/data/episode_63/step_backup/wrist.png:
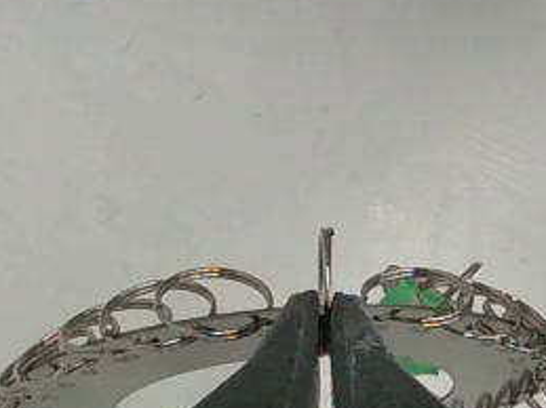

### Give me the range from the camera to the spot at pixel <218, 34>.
390 mm or so.

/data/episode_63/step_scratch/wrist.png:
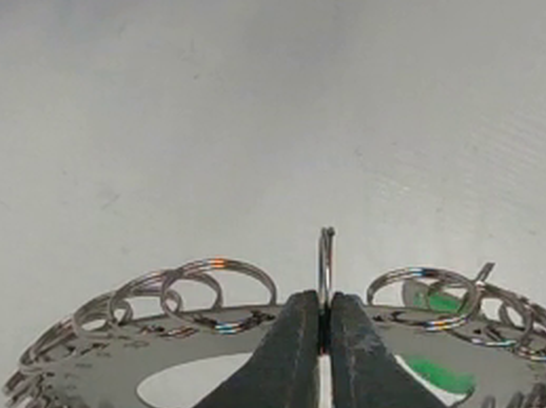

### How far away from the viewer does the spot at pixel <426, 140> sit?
352 mm, roughly.

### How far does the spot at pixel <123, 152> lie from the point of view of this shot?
It's about 353 mm away.

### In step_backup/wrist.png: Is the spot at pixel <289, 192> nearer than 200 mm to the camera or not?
No

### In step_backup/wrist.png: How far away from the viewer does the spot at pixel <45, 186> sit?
The spot at pixel <45, 186> sits about 354 mm away.

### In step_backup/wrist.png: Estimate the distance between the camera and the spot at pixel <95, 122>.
Depth: 368 mm.

